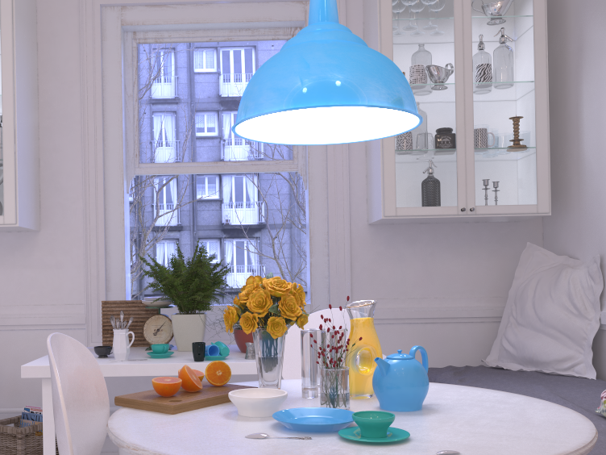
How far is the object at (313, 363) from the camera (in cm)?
200.8
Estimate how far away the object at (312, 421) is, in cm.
161.5
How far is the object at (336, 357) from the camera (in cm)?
178.9
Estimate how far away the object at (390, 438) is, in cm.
148.5
